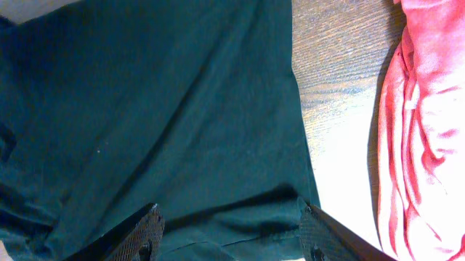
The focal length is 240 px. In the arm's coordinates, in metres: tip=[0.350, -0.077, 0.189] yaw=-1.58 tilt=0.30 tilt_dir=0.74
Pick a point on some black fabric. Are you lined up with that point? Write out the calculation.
Black fabric: pixel (150, 115)
Spot straight below the gripper: (265, 126)
Offset right in the picture ~ -0.148 m
Offset up in the picture ~ 0.009 m
Picture right, in the arm's axes = (cos(yaw), sin(yaw)) = (cos(-1.58), sin(-1.58)) = (-0.009, -1.000)
Picture up, in the arm's axes = (-sin(yaw), cos(yaw)) = (1.000, -0.009)
Move = offset right * picture right + offset up * picture up = -0.148 * (-0.009, -1.000) + 0.009 * (1.000, -0.009) = (0.010, 0.148) m
Target = tip + move = (0.350, -0.077) + (0.010, 0.148) = (0.360, 0.071) m
Length of the move = sqrt(0.010**2 + 0.148**2) = 0.148 m
Lined up (within 0.02 m)? 0.148 >= 0.02, so no
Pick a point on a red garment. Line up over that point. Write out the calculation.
Red garment: pixel (422, 106)
Spot straight below the gripper: (265, 126)
Offset right in the picture ~ 0.148 m
Offset up in the picture ~ 0.031 m
Picture right, in the arm's axes = (cos(yaw), sin(yaw)) = (cos(-1.58), sin(-1.58)) = (-0.009, -1.000)
Picture up, in the arm's axes = (-sin(yaw), cos(yaw)) = (1.000, -0.009)
Move = offset right * picture right + offset up * picture up = 0.148 * (-0.009, -1.000) + 0.031 * (1.000, -0.009) = (0.030, -0.148) m
Target = tip + move = (0.350, -0.077) + (0.030, -0.148) = (0.380, -0.225) m
Length of the move = sqrt(0.030**2 + (-0.148)**2) = 0.151 m
Lined up already (within 0.02 m)? 0.151 >= 0.02, so no
